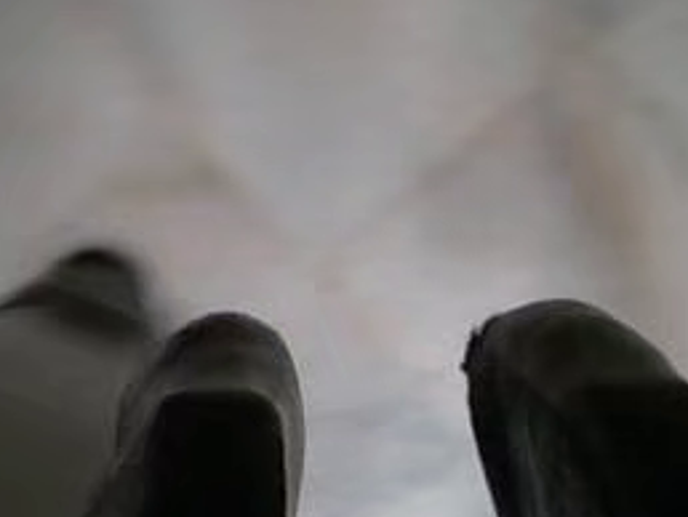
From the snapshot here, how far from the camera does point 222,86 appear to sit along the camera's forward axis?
60.5cm

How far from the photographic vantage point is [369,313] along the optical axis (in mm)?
631

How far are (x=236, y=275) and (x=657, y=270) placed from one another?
0.25m

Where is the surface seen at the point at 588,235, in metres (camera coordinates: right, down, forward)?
(0.140, -0.013, 0.646)

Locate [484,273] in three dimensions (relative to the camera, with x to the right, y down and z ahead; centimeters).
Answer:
(8.0, 0.8, 63.9)

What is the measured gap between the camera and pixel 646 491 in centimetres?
7.0

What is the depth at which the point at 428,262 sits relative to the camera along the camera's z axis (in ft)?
2.08

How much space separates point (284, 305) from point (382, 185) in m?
0.09

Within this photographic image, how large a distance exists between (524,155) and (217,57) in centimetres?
18.6

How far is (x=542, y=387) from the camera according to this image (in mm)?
83

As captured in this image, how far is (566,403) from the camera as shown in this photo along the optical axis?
79mm

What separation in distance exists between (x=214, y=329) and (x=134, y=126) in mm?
524

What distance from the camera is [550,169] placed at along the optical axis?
0.64 meters

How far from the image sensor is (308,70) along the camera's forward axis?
60.8 centimetres

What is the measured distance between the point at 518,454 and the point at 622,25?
58.5 cm

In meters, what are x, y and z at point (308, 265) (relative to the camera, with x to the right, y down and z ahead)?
(-0.022, 0.004, 0.623)

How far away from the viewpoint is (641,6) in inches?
25.12
